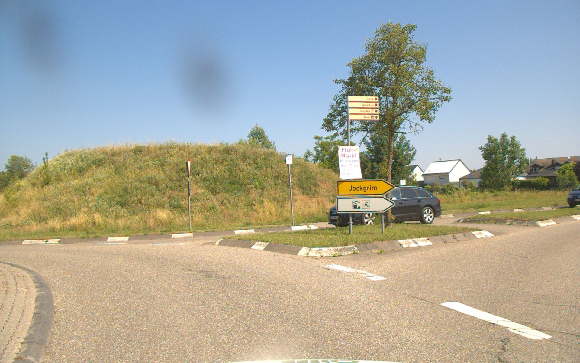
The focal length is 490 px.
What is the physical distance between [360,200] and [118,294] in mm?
7384

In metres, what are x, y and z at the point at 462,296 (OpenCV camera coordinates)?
(2.20, 1.47, 6.39)

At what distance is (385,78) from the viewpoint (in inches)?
532

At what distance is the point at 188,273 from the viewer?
26.9 feet

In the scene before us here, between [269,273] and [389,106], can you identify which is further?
[389,106]

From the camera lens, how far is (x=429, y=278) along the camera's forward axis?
763 cm

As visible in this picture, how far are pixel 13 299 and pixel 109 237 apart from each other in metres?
13.2

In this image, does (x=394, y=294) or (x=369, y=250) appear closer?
(x=394, y=294)

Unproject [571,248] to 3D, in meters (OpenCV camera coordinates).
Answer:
(6.05, 1.47, 10.68)

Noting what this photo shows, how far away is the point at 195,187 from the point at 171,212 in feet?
9.34

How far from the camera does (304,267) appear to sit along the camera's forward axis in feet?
28.6

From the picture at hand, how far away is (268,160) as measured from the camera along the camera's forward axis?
31.0 m

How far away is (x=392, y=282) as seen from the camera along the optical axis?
23.9 feet

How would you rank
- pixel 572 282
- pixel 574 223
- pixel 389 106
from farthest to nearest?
1. pixel 574 223
2. pixel 389 106
3. pixel 572 282

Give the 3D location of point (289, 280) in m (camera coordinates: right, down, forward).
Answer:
(-0.08, 1.50, 7.50)

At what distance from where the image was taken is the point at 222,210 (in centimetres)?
2553

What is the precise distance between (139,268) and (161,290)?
2.14 meters

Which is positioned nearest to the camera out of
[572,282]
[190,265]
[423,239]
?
[572,282]

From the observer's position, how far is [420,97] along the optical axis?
13.1 m

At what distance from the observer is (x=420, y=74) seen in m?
14.4

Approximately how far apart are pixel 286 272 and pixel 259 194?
768 inches

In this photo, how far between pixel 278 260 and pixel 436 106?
21.1ft

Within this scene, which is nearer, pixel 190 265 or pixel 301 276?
pixel 301 276
